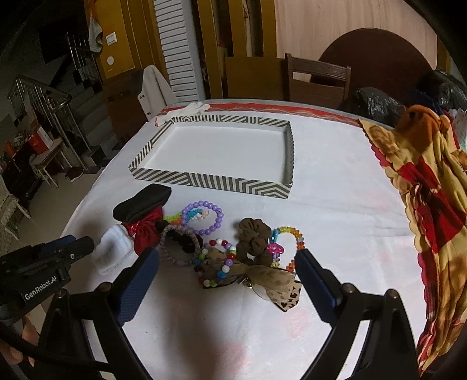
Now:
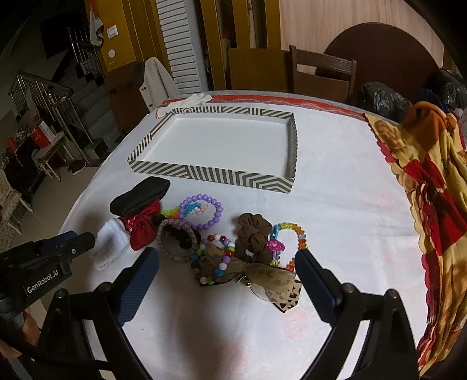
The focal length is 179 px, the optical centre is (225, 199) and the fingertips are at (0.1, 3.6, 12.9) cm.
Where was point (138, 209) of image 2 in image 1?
[141, 215]
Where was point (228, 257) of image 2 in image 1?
[230, 260]
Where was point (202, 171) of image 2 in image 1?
[203, 178]
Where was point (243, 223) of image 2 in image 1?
[244, 227]
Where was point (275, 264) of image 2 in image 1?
[275, 265]
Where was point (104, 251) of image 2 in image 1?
[108, 257]
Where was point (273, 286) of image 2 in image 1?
[274, 286]
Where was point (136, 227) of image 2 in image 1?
[139, 233]
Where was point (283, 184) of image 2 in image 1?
[281, 190]
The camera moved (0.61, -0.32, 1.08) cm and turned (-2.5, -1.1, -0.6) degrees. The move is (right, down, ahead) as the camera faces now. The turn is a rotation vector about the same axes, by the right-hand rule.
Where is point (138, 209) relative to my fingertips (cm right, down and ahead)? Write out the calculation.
Same point in image 1: (141, 215)
Lens distortion: small
Without the rotation = (141, 215) rotated by (2.5, 1.1, 0.6) degrees = (145, 206)
Disparity in x = 145 - 138 = 7 px, too small to triangulate
Estimated depth: about 25.8 cm
Right of the camera: about -13.7 cm
Down from the camera: about 1.5 cm
Offset = (right, down, depth) - fingertips = (-13.7, 1.5, 25.8) - (0.1, 3.6, 12.9) = (-13.8, -2.1, 12.9) cm
Between the fingers? no
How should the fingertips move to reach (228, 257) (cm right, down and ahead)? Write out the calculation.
Same point in image 1: (230, 260)
Lens distortion: small
Without the rotation = (230, 260) rotated by (2.5, 1.1, 0.6) degrees = (233, 252)
Disparity in x = 233 - 228 = 5 px, too small to triangulate
Estimated depth: about 20.4 cm
Right of the camera: about 0.4 cm
Down from the camera: about 6.8 cm
Offset = (right, down, depth) - fingertips = (0.4, 6.8, 20.4) - (0.1, 3.6, 12.9) = (0.3, 3.2, 7.5) cm
Between the fingers? no
